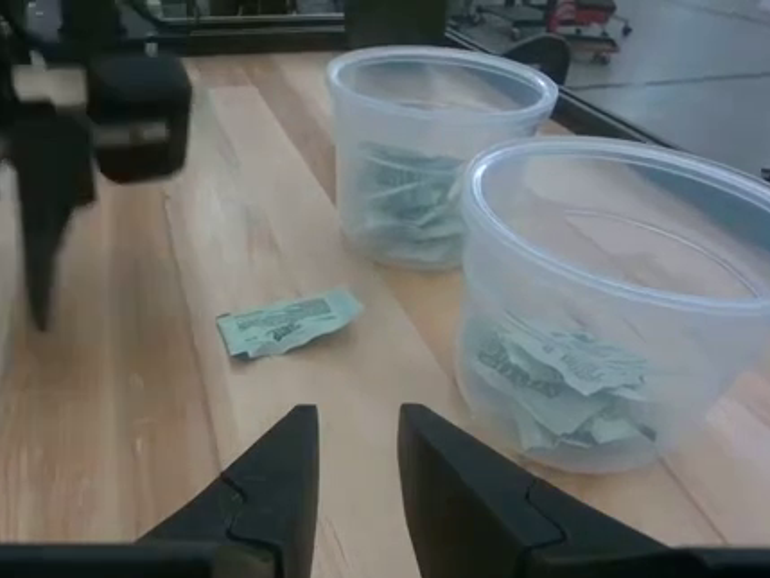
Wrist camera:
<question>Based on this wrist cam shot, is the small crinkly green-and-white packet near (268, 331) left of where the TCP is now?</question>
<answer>yes</answer>
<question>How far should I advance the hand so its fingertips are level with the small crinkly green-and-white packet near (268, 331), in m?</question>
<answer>0.147 m</answer>
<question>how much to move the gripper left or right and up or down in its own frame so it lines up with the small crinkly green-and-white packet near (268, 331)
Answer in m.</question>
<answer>0.026 m left, 0.038 m down</answer>
